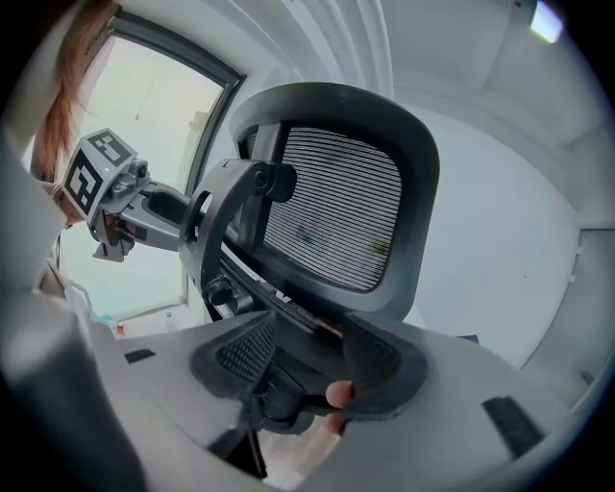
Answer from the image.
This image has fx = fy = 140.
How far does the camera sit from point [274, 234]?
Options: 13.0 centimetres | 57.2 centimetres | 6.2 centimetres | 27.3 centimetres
13.0 centimetres
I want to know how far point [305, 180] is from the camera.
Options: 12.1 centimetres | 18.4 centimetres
12.1 centimetres
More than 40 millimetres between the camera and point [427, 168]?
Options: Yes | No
Yes
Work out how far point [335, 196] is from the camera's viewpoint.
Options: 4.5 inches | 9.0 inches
4.5 inches
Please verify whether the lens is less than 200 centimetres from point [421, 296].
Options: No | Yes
Yes
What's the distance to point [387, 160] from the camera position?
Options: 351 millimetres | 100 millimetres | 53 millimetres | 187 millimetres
100 millimetres
